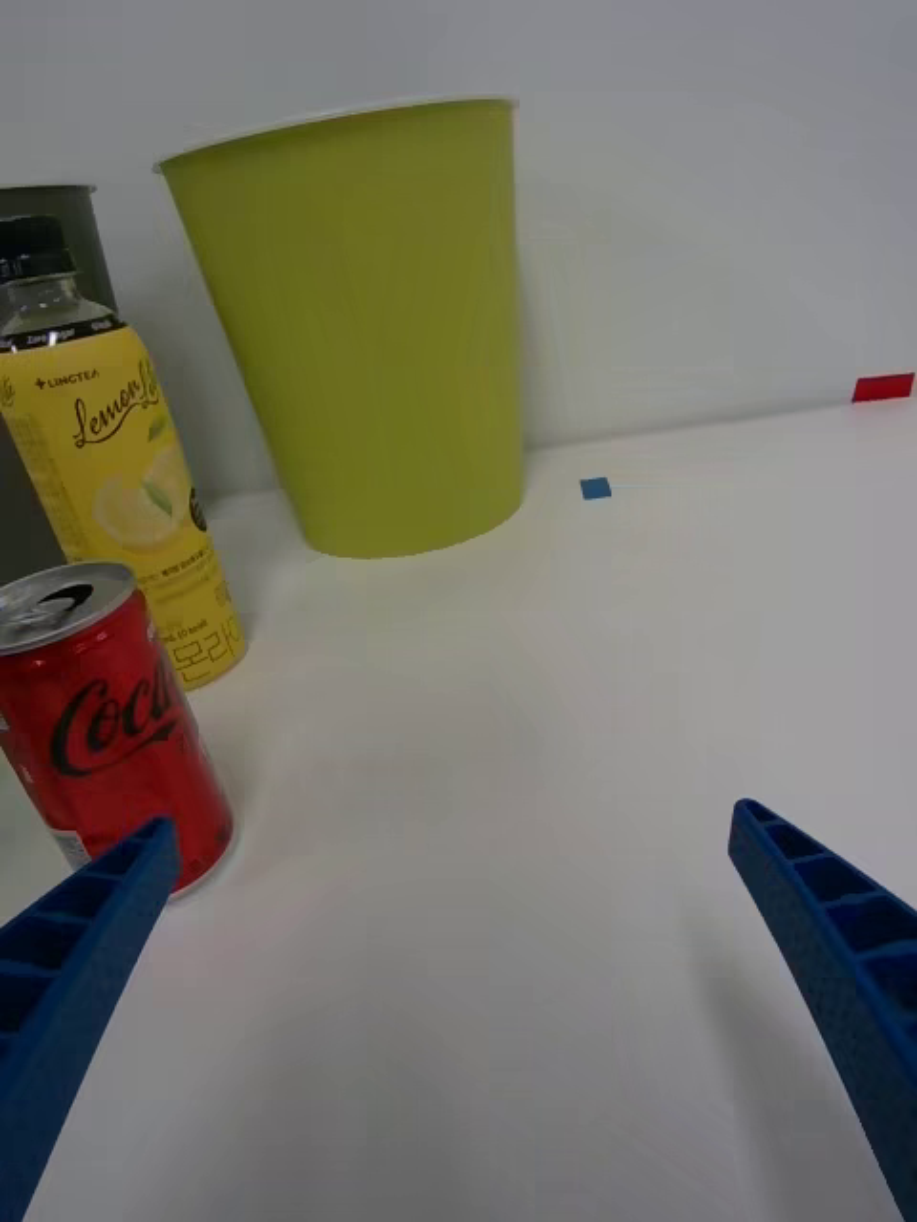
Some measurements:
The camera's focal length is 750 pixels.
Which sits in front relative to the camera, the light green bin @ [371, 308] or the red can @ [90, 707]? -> The red can
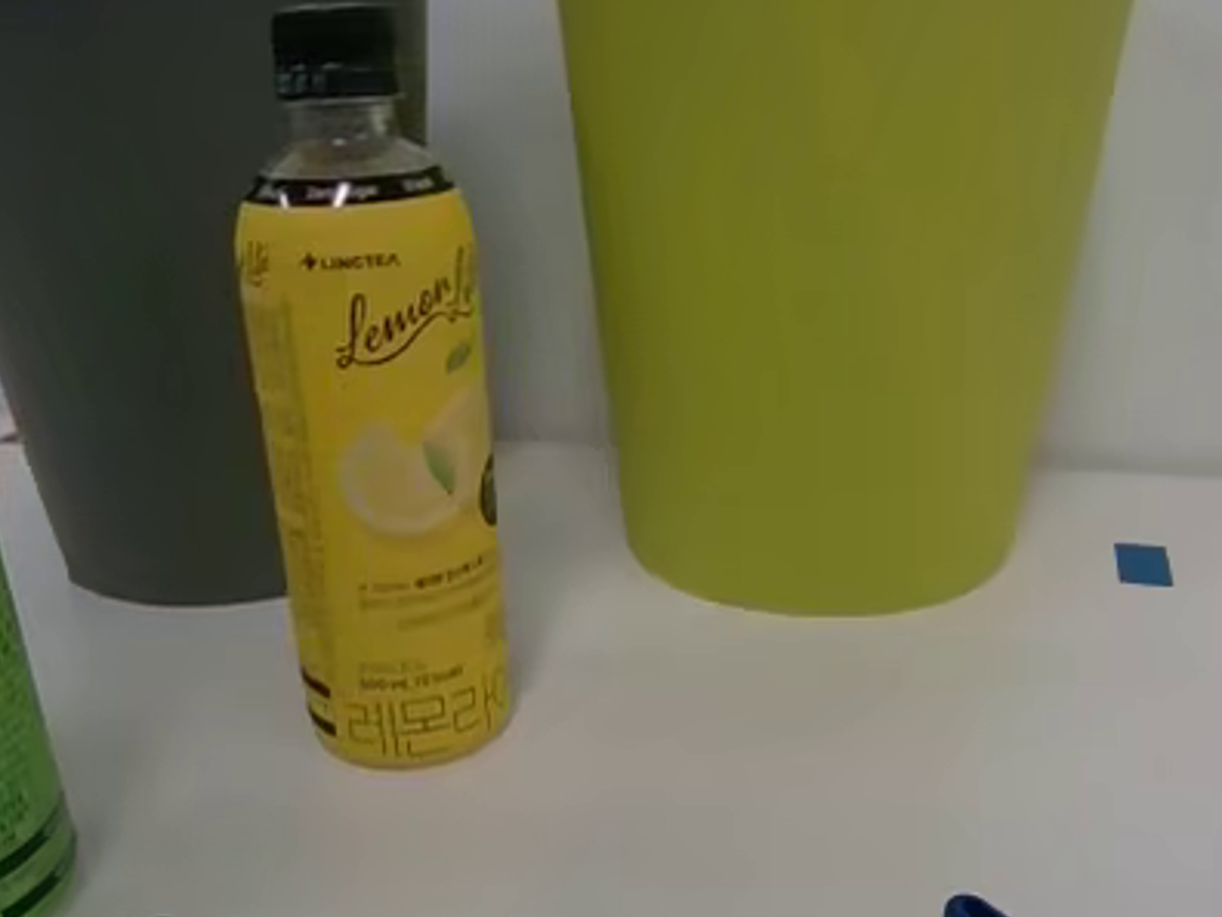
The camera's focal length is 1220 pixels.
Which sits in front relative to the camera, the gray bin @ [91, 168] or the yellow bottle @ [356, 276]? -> The yellow bottle
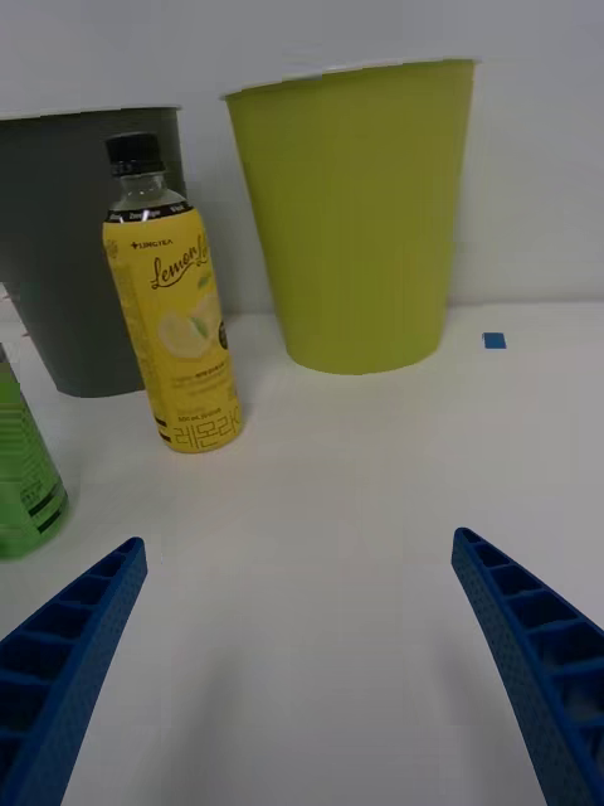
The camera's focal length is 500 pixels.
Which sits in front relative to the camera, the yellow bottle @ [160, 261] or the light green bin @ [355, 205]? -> The yellow bottle
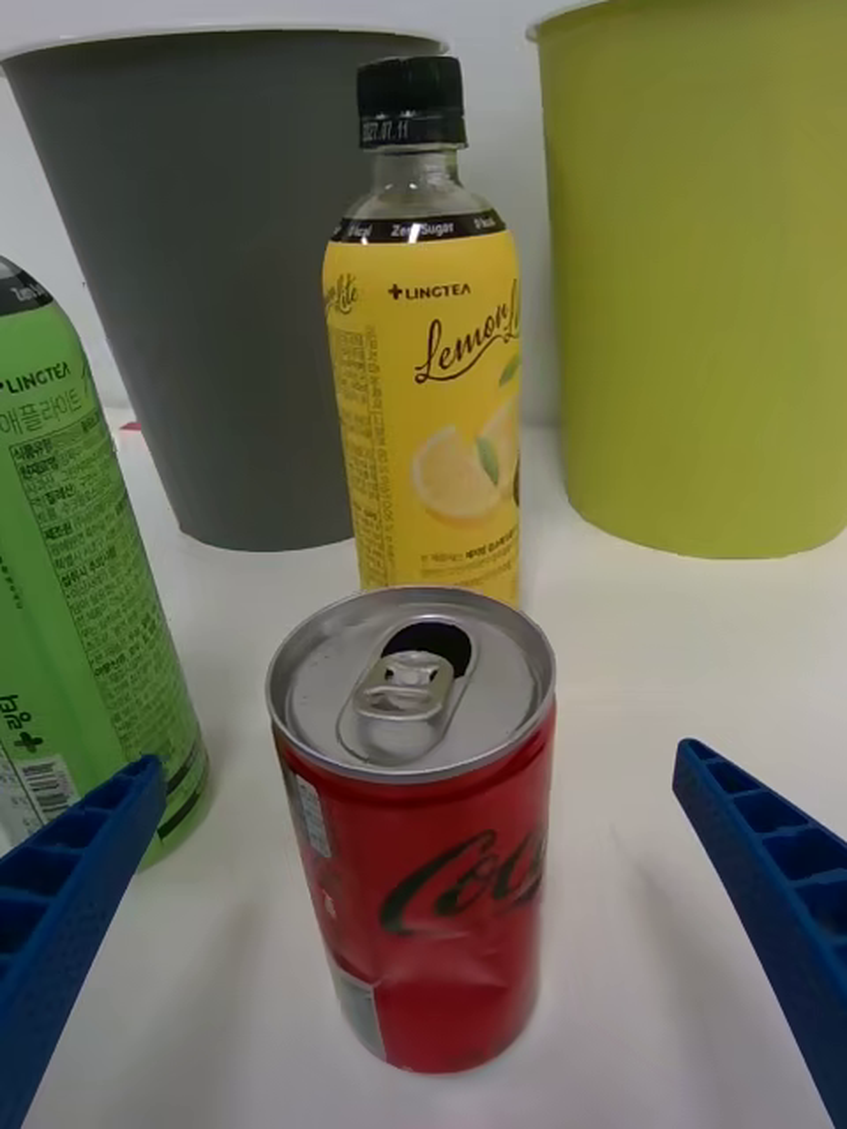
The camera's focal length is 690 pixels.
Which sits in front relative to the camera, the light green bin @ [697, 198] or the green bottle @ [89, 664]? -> The green bottle
